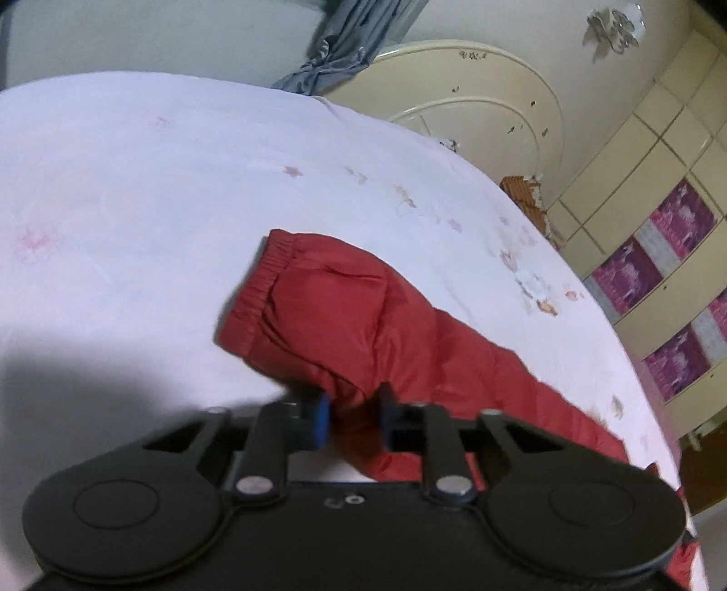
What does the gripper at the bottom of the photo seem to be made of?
Black plastic with metal screws
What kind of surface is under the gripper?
It is a bed covered with a pale sheet that has some small printed or stained marks on it.
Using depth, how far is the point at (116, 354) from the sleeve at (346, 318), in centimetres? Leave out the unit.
10.8
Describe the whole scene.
A black gripper is held over a pale bed sheet, where a puffy red garment with a gathered cuff is stretched out. Behind it are a cream curved headboard, a grey-blue curtain and a wall fixture. On the right are cream panels with purple and pink patterned sections.
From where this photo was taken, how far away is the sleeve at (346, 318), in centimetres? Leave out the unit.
14.9
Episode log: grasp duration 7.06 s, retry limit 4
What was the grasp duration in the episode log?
The grasp duration was 7.06 s.
